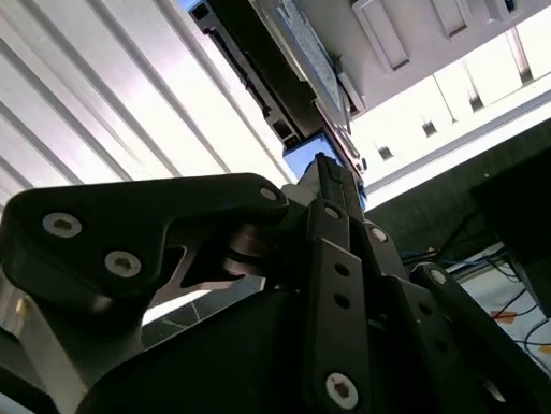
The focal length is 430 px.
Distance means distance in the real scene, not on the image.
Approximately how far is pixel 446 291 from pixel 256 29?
115mm

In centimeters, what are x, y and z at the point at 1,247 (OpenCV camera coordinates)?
(-4.7, 0.7, 7.5)

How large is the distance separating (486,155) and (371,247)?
1.231 m

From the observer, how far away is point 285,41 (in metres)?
0.170

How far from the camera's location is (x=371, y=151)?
0.350 m

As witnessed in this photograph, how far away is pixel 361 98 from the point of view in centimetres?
31.5

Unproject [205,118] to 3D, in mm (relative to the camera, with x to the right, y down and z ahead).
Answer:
(-55, -70, 343)

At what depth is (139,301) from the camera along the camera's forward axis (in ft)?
0.239

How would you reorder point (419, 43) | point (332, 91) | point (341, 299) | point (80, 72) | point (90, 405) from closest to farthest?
point (90, 405) → point (341, 299) → point (332, 91) → point (419, 43) → point (80, 72)

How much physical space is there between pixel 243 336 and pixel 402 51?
27.0 centimetres

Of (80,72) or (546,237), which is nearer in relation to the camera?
(80,72)

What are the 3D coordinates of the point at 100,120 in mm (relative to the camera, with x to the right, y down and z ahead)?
(-140, -69, 349)

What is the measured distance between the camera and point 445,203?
4.200 feet

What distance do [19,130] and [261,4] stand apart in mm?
279

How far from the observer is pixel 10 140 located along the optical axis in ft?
1.185

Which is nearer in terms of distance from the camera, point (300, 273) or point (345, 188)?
point (300, 273)

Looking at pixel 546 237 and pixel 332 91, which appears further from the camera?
pixel 546 237

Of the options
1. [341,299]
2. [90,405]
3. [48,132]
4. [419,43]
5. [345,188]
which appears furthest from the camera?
[48,132]

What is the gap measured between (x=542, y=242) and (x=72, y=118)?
102.8cm

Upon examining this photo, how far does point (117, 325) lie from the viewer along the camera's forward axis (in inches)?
2.93

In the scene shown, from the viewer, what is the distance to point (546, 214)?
1.021 metres

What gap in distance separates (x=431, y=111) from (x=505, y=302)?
1.245m

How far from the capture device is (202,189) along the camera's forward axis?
0.338 ft
